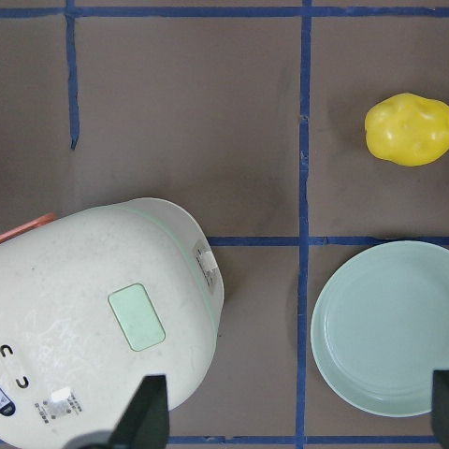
**Which way should the camera turn, right or left, for the green button at (130, 303) to still be visible after whatever is at the centre of the current view has left the frame?
Options: right | left**
left

**In the camera's view, which way, right or left, should the green button at (130, 303) be pushed to move it away from the gripper?
Options: right | left**
left

